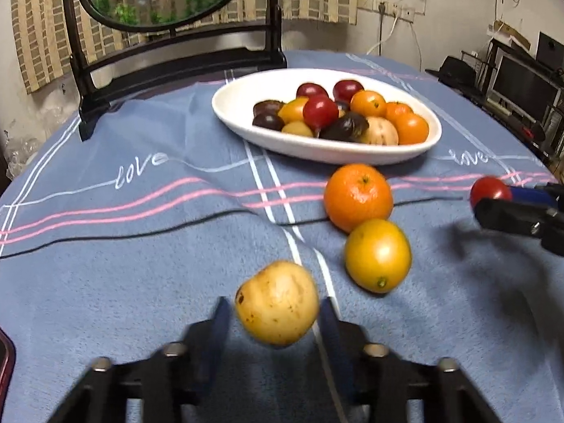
**Question:** Please tell me whether the mandarin or the yellow-orange fruit at pixel (378, 255) is farther from the camera.
**Answer:** The mandarin

**Question:** Could you work out the distance between the mandarin at pixel (358, 196) and the stand at pixel (176, 62) in inches?
**Answer:** 15.3 in

**Question:** What's the grasp width for the pale yellow speckled fruit at pixel (278, 302) in inches?
**Answer:** 1.5 in

**Question:** Looking at this photo, what's the depth of the pale yellow speckled fruit at pixel (278, 302) in inches?
**Answer:** 3.9 in

